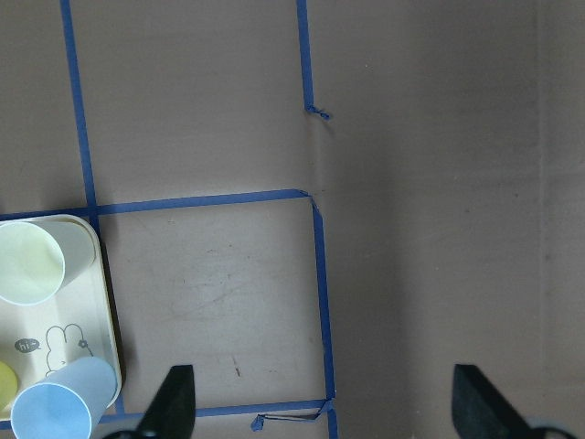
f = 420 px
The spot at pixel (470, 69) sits 43.5 cm from the camera.
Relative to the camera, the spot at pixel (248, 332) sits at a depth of 47.0 cm.
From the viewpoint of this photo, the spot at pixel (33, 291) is 42.7 cm away.
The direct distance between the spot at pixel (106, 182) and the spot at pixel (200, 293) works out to 15.5 cm.
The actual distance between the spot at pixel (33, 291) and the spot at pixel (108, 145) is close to 16.6 cm.
